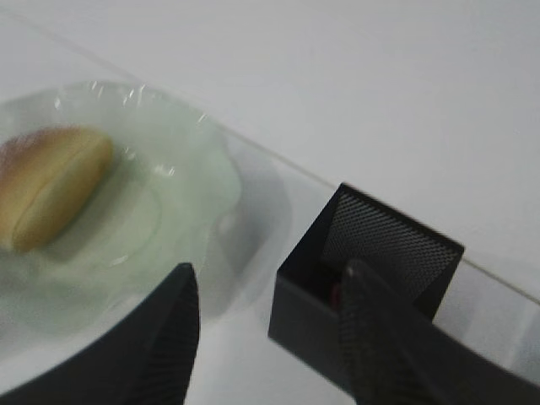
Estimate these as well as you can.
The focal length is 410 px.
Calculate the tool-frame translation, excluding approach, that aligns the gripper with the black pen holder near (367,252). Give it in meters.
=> To line the gripper up with the black pen holder near (367,252) in its own frame, it should move 0.066 meters to the right and 0.076 meters down.
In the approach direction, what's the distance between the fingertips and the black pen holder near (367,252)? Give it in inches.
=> Along where the gripper points, the separation between its tips and the black pen holder near (367,252) is 4.9 inches.
